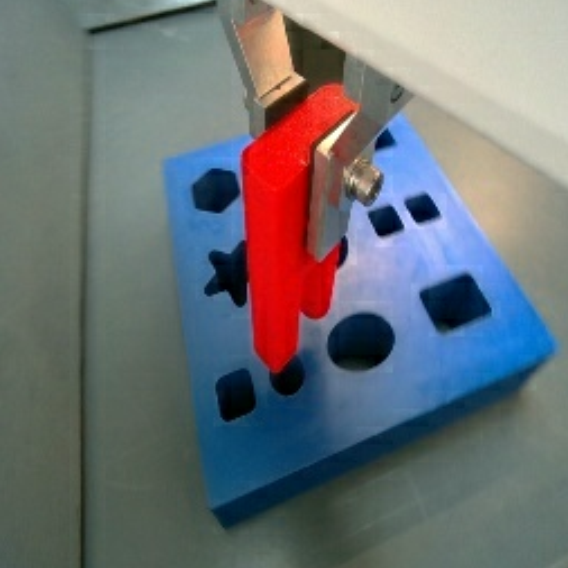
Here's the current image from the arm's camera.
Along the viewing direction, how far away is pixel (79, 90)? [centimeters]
Roughly 45.0 centimeters.
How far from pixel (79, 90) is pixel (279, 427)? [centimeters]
Approximately 43.9 centimeters.
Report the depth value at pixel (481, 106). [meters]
Somewhere near 0.065 meters.
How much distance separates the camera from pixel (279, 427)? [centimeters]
The depth is 20.5 centimeters.
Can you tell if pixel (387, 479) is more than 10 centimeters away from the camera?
Yep
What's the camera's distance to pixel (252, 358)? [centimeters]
22.5 centimeters.
